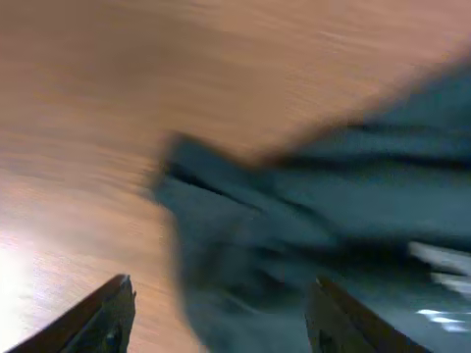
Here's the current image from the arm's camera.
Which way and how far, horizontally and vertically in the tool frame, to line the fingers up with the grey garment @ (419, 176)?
right 16.3 cm, then down 3.7 cm

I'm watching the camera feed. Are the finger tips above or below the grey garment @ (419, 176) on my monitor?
below

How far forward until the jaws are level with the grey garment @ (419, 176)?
16.4 cm

